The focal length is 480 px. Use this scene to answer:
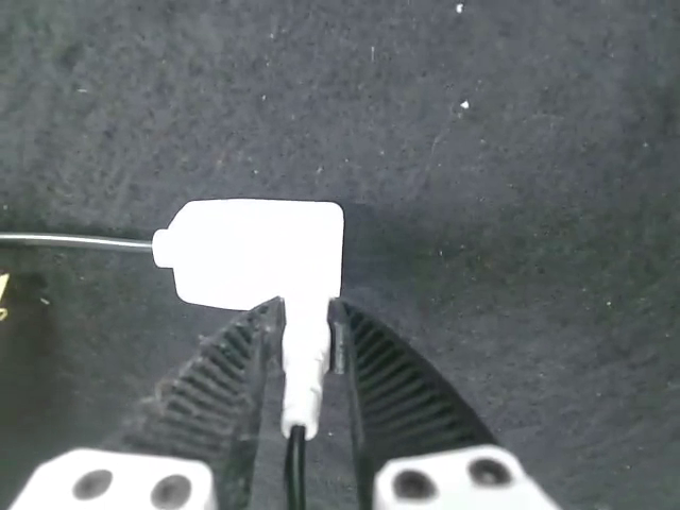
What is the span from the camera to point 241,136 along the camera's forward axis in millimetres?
135

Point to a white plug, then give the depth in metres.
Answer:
(302, 373), 0.116 metres

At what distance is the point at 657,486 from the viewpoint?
0.201 metres

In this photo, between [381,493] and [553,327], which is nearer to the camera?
[381,493]

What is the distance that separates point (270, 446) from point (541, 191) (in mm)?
144

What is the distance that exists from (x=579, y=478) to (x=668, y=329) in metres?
0.079

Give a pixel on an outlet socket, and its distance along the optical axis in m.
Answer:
[259, 255], 0.139 m

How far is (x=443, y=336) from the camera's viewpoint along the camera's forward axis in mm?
168

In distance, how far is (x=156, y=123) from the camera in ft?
0.442

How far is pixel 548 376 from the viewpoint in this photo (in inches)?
6.88

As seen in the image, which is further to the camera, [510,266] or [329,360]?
[510,266]

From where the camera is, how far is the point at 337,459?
0.665 feet

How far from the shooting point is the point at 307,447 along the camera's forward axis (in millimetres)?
200

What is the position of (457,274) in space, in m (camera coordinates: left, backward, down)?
(-0.040, -0.155, 0.009)

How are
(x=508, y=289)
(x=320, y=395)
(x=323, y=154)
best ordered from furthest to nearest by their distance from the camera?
1. (x=508, y=289)
2. (x=323, y=154)
3. (x=320, y=395)

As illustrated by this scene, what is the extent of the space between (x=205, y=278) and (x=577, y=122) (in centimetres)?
11.3

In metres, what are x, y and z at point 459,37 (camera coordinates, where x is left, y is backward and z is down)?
(-0.031, -0.121, -0.052)

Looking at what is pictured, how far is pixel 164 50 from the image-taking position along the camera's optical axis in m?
0.125

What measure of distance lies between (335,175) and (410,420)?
75mm
